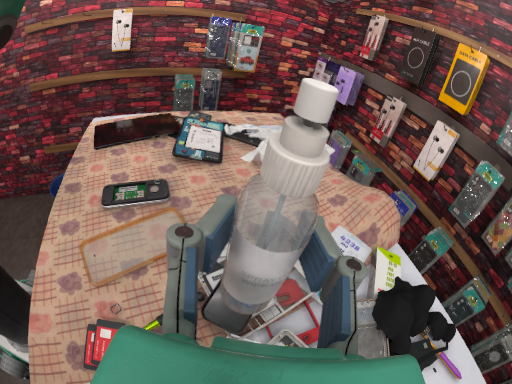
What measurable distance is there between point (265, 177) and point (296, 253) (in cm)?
3.9

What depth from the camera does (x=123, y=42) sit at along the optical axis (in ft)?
2.55

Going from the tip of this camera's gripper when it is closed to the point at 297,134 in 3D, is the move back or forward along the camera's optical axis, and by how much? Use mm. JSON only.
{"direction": "back", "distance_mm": 50}

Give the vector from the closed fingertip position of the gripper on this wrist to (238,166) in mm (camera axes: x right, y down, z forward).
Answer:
(-42, -73, 339)

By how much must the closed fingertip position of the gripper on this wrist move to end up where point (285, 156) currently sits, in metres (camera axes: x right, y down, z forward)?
(0.004, -0.033, -0.047)

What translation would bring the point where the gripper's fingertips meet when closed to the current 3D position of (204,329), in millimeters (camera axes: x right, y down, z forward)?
(-63, 129, 92)

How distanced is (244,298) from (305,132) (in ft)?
0.34

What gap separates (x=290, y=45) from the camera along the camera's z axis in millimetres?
1171

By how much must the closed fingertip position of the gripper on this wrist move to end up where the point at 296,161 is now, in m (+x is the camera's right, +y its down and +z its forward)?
(0.007, -0.031, -0.048)

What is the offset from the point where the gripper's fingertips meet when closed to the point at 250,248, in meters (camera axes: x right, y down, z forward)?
(-0.009, 0.004, -0.025)

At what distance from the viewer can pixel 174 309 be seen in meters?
0.06

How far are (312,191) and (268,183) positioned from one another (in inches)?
0.69

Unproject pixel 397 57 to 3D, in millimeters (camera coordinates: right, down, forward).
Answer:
(634, -602, 774)

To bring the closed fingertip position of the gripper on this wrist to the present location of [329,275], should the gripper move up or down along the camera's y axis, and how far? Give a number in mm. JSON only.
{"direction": "down", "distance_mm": 18}

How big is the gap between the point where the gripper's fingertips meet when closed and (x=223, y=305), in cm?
15.5

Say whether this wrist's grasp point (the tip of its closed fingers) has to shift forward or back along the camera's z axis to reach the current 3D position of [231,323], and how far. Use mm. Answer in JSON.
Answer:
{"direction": "forward", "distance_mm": 92}

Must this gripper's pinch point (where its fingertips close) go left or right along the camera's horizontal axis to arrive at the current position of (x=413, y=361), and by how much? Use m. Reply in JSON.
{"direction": "right", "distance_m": 0.032}

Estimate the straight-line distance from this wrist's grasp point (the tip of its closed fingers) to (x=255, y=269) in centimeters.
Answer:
2.5

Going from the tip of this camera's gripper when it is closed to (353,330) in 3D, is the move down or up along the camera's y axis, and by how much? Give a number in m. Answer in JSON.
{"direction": "down", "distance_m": 0.024}

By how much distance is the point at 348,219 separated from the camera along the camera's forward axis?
15.53 inches
